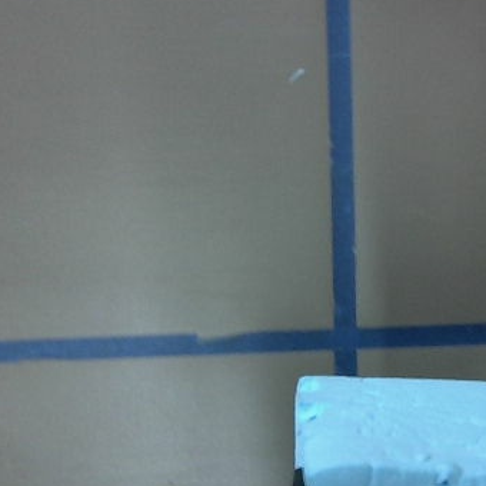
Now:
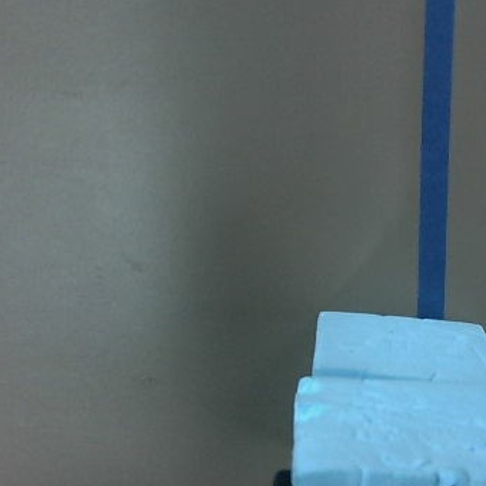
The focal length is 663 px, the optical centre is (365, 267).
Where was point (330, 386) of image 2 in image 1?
moved
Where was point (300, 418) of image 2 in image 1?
moved
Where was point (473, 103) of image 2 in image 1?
out of view
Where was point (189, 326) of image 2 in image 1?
out of view
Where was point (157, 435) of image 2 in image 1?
out of view
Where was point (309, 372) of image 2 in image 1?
out of view
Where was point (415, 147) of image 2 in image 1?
out of view
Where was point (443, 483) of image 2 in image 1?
moved
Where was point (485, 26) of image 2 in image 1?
out of view
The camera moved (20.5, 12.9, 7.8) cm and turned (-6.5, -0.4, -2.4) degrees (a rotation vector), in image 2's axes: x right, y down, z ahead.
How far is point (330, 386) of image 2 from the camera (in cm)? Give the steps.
Match in image 1: it moved, so can't triangulate
Estimated depth: about 18.2 cm
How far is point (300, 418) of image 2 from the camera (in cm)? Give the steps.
Match in image 1: it moved, so can't triangulate
Estimated depth: about 16.5 cm
